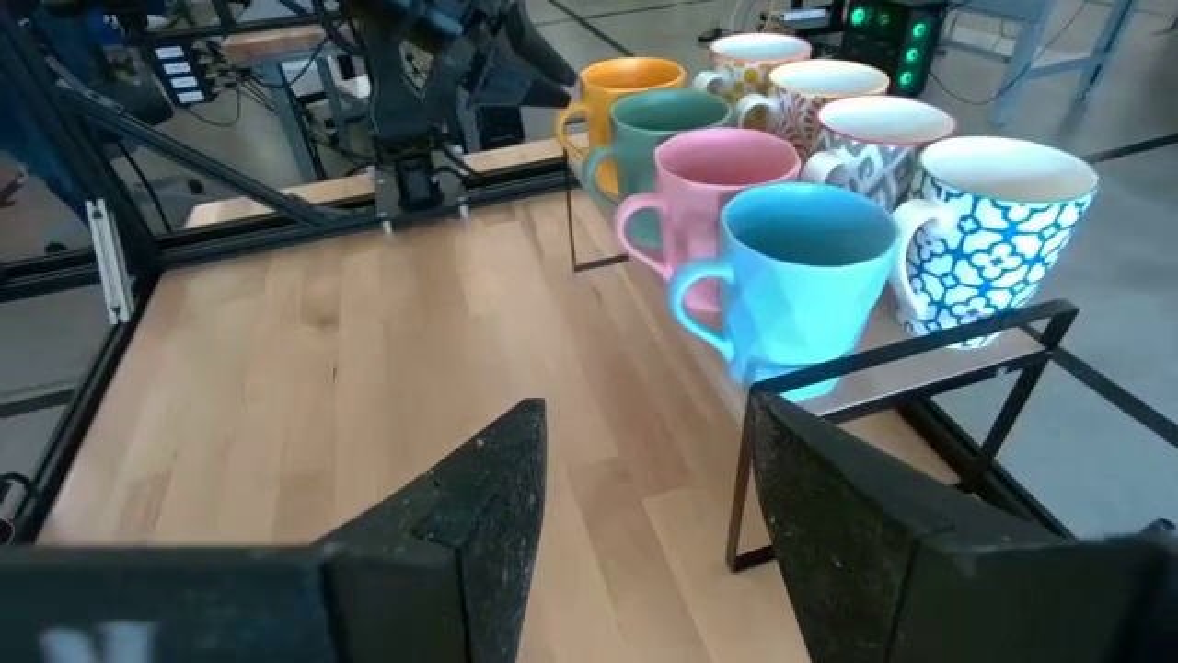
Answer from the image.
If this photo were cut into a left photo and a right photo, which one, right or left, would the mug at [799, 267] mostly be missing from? left
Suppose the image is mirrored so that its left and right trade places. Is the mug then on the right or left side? left
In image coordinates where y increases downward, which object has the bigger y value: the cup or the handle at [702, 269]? the handle
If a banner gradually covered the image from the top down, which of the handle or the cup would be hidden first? the cup
